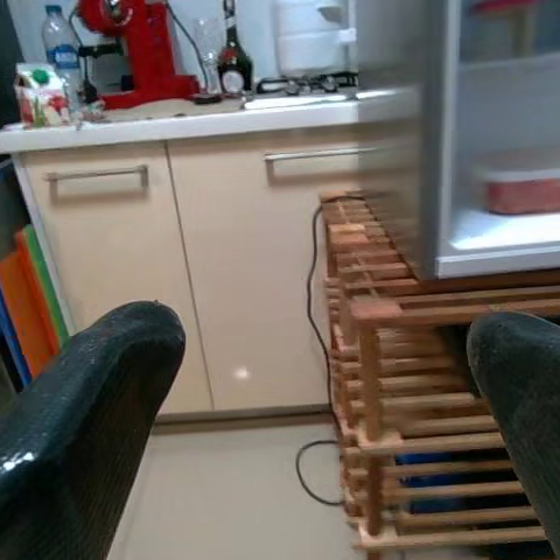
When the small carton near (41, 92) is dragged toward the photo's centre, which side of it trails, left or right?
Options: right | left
left
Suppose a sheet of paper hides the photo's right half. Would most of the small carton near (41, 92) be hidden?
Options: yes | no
no
